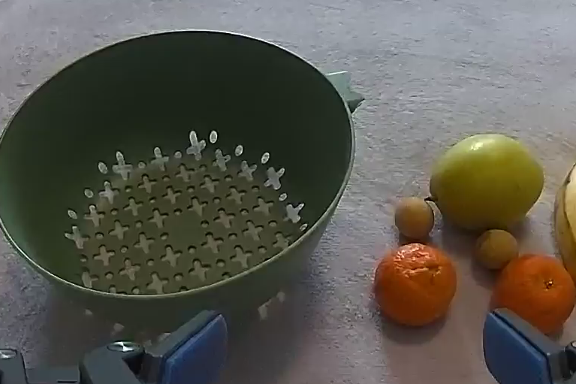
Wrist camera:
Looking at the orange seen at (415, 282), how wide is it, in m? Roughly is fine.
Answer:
I'd estimate 0.05 meters.
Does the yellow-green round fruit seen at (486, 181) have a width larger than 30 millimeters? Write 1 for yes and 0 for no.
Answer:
1
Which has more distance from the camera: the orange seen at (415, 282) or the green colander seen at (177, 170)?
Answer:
Farther: the green colander
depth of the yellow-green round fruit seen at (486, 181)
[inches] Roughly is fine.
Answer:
Roughly 13 inches from the viewpoint.
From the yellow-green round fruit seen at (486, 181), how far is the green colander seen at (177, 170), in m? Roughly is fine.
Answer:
About 0.20 meters.
